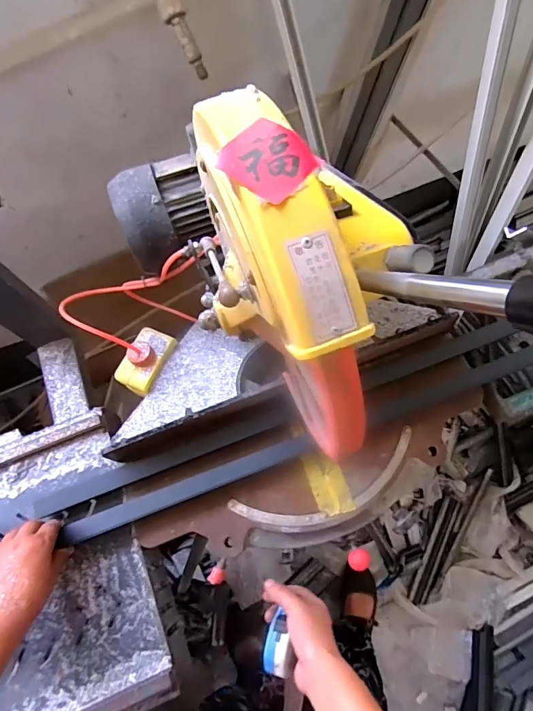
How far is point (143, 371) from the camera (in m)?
0.648
